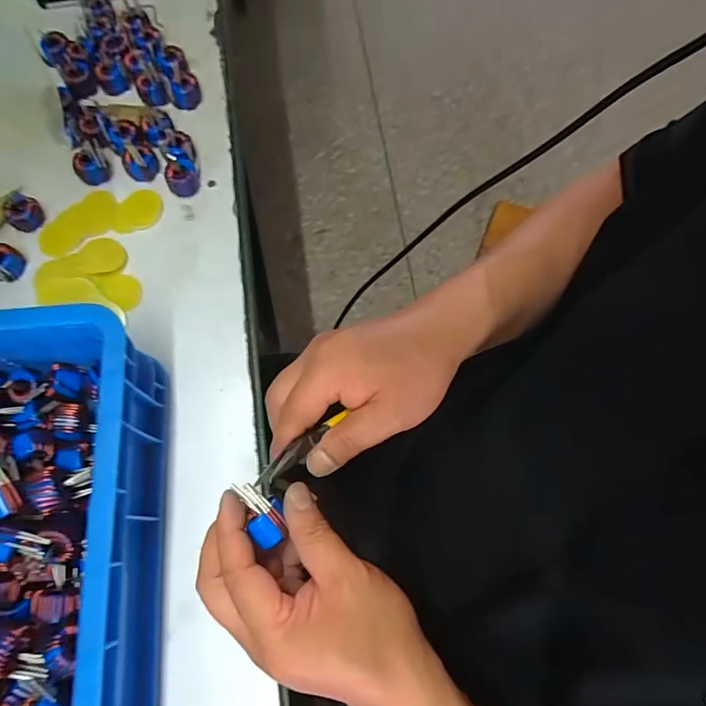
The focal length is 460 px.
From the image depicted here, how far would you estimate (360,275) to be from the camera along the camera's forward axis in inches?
51.71

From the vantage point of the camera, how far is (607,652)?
0.623ft

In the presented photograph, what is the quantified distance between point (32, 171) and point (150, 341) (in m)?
0.239

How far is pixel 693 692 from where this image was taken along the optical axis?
165 millimetres

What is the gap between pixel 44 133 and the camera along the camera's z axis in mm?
454

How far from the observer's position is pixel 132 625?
0.910 ft

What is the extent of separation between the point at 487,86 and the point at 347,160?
1.811 feet

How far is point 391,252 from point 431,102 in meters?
0.564

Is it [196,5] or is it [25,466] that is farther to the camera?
[196,5]

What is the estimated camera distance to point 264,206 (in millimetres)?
1334

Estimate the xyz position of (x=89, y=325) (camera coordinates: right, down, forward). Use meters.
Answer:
(-0.176, -0.018, 0.291)

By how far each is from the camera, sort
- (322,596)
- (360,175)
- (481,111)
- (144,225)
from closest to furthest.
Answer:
(322,596) → (144,225) → (360,175) → (481,111)

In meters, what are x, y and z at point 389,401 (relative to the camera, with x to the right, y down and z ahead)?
(0.020, 0.030, 0.271)

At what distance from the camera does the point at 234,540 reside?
9.00 inches

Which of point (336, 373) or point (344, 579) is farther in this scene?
point (336, 373)

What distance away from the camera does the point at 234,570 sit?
219 millimetres

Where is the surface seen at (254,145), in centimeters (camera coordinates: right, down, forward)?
(-30.0, -60.0, 140.6)

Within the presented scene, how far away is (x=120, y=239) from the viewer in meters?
0.421

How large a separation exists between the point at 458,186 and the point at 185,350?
1.283 metres

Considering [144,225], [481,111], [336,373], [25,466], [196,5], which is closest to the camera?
[336,373]

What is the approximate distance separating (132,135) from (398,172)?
3.717 feet

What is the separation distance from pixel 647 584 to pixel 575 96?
193.2 cm
